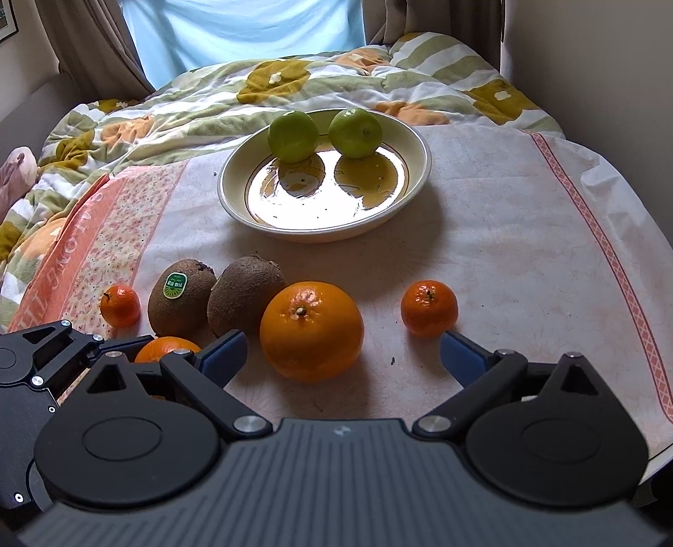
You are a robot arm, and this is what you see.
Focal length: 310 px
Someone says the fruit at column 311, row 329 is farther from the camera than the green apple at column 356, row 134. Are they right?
no

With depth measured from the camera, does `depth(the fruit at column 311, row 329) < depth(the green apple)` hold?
yes

